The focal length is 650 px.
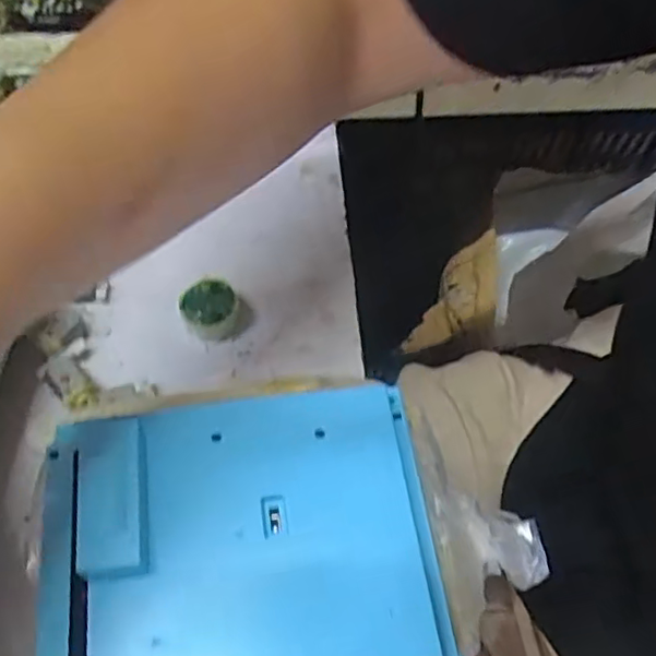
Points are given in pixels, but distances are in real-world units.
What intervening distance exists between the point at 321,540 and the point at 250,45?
0.185 metres

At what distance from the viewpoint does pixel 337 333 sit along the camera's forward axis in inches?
15.20

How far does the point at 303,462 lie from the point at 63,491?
0.328 feet

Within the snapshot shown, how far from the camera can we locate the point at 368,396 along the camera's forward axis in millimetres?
295

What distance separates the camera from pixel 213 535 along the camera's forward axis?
0.817 feet

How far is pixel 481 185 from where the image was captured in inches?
28.90

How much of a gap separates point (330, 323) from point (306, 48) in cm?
16.5

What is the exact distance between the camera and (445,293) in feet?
2.634

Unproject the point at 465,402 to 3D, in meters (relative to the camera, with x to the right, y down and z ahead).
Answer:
(0.086, 0.049, 0.415)

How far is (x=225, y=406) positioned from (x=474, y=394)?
0.194 meters

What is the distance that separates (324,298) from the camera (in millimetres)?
401

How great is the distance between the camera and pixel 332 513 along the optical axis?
260 millimetres

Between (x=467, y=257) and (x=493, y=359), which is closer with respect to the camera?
(x=493, y=359)

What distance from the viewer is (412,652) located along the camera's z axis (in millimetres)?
232

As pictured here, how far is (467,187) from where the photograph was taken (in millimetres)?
729

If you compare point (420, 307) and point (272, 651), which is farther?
point (420, 307)

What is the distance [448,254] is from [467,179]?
9.2cm

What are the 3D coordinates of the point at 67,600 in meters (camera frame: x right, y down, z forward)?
(-0.100, 0.105, 0.233)

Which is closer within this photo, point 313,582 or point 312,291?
point 313,582

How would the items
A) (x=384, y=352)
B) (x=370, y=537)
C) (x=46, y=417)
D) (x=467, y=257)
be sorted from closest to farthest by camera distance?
(x=370, y=537) < (x=46, y=417) < (x=467, y=257) < (x=384, y=352)

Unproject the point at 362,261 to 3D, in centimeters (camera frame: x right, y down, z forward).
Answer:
(3.7, -6.9, 75.3)

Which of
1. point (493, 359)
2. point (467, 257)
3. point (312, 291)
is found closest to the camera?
point (312, 291)

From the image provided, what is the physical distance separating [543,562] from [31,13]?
0.528 m
